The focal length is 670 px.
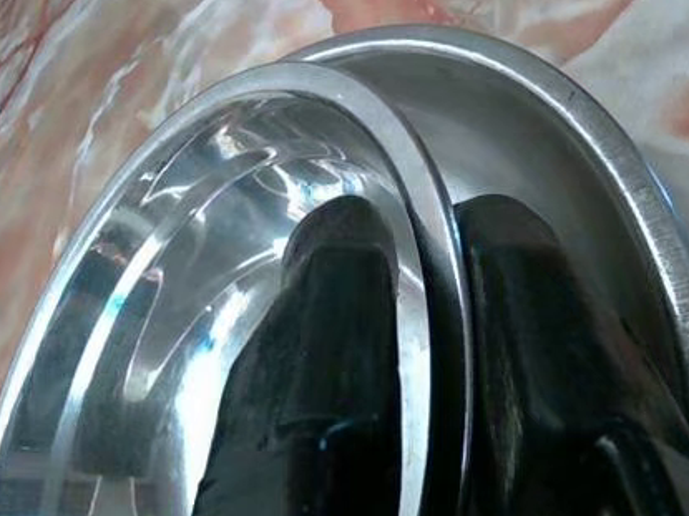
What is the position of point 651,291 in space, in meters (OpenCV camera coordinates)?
(0.046, 0.005, 0.101)

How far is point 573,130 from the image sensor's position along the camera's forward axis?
0.118 m

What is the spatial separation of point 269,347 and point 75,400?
0.135m

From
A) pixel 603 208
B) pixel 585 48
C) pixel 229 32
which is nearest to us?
pixel 603 208

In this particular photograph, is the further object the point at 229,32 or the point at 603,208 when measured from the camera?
the point at 229,32

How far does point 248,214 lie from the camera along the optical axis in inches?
6.75

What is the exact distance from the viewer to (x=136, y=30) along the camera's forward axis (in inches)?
14.92

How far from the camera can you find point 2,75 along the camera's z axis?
0.538 m

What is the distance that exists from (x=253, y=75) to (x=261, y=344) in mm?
91

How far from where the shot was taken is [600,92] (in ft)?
0.516

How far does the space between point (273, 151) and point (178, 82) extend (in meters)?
0.175

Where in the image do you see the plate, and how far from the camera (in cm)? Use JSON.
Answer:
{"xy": [620, 198], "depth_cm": 10.8}

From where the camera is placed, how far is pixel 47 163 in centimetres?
38.2

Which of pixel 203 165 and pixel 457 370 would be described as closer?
pixel 457 370

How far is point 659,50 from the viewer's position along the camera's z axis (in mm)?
151

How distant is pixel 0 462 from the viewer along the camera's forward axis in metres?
0.176

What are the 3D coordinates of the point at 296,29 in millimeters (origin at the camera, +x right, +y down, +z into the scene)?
(-19, -90, 260)
